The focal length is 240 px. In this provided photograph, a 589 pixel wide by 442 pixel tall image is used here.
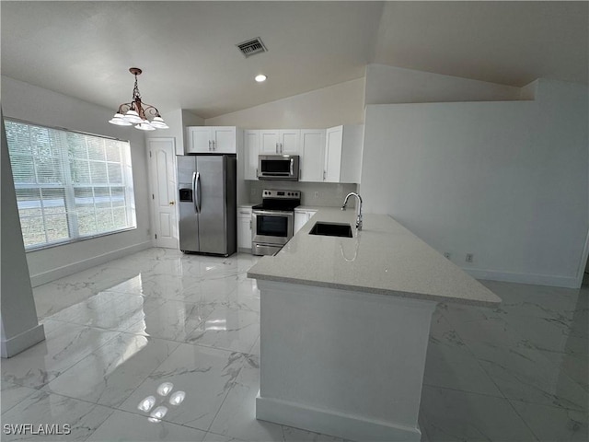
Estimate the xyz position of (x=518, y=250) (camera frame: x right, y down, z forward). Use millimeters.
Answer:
(3002, 388, 3250)

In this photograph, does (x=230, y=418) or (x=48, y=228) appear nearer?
(x=230, y=418)

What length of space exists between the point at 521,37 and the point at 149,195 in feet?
17.9

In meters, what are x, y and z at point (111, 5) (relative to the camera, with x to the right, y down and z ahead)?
(-1.44, -1.70, 1.91)

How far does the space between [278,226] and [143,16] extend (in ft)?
9.61

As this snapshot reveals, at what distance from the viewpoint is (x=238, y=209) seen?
14.3 feet

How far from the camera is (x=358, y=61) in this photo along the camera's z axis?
3.28 metres

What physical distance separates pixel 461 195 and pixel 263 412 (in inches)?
133

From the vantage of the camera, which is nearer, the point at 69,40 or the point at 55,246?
the point at 69,40

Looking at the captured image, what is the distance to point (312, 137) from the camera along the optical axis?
4.07 meters

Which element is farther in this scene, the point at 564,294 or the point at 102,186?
the point at 102,186

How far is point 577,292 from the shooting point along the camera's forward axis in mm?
3111

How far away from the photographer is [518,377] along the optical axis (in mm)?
1729

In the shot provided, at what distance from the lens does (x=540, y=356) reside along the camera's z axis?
1.94m

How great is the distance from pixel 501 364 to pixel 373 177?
92.8 inches

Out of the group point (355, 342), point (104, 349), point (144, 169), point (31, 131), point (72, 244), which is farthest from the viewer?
point (144, 169)

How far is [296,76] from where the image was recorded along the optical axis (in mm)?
3592

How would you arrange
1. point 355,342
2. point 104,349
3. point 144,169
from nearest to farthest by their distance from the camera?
point 355,342 → point 104,349 → point 144,169

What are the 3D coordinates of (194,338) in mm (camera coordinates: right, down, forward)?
(-854, 1004, 2076)

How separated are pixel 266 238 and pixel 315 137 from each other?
6.20 ft

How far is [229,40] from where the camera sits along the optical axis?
252cm

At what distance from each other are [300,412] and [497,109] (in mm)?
3870

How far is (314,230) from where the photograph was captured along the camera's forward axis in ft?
8.37
